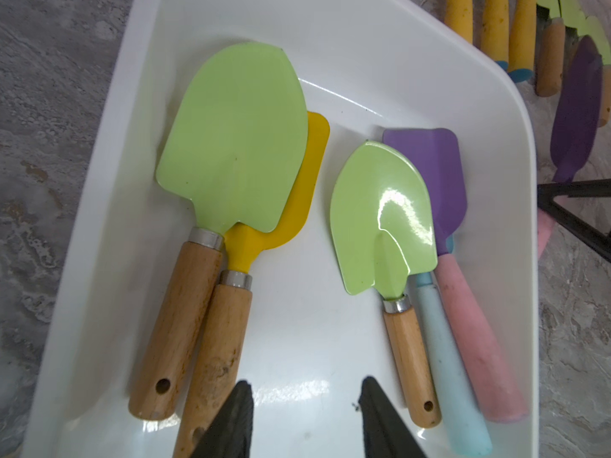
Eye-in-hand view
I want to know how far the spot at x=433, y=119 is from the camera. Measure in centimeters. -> about 23.4 cm
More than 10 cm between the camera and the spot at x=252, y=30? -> yes
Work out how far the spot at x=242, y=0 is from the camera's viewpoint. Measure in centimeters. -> about 15.2 cm
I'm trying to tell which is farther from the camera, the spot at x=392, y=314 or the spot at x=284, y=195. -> the spot at x=392, y=314
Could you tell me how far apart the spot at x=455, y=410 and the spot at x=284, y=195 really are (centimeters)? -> about 17.0 cm
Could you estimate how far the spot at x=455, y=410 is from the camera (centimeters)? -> about 18.3 cm
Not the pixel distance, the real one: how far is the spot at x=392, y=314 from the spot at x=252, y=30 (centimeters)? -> about 19.4 cm
